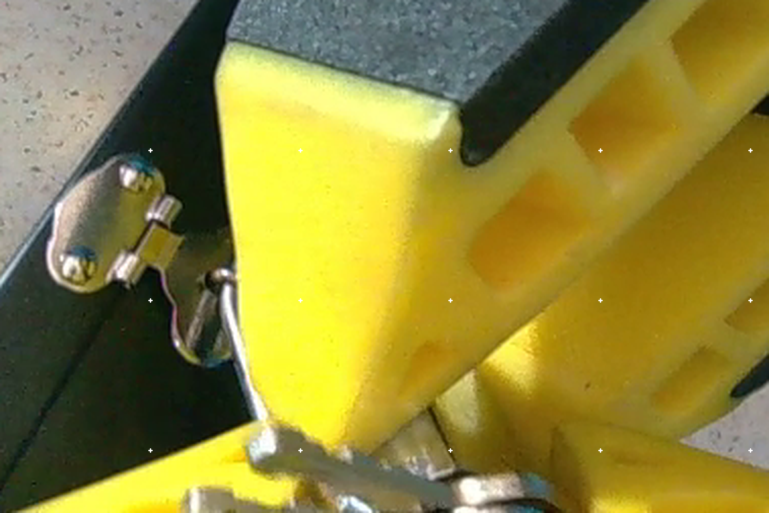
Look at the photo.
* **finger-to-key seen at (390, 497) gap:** 2.4 cm
